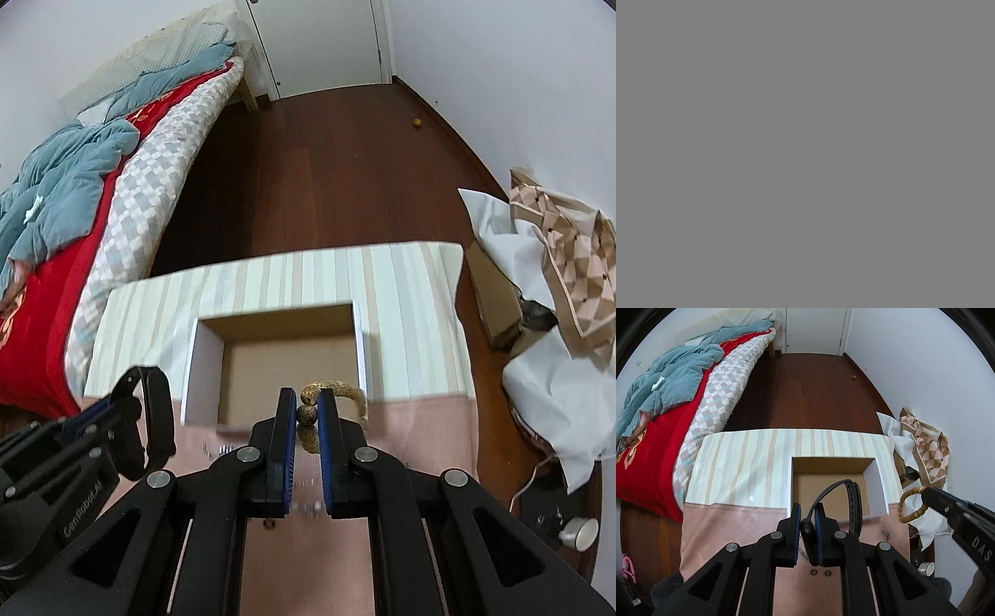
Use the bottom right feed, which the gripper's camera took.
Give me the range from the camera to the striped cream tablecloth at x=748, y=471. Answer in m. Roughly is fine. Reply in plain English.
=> The depth of the striped cream tablecloth at x=748, y=471 is 0.32 meters.
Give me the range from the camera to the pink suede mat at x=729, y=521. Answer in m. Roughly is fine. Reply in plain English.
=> The depth of the pink suede mat at x=729, y=521 is 0.27 meters.
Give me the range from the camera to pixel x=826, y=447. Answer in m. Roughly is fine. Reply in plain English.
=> The depth of pixel x=826, y=447 is 0.37 meters.
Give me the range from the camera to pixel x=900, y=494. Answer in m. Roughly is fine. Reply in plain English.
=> The depth of pixel x=900, y=494 is 0.32 meters.
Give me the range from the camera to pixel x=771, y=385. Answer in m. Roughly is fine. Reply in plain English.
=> The depth of pixel x=771, y=385 is 1.21 meters.
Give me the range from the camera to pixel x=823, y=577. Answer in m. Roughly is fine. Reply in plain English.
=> The depth of pixel x=823, y=577 is 0.23 meters.
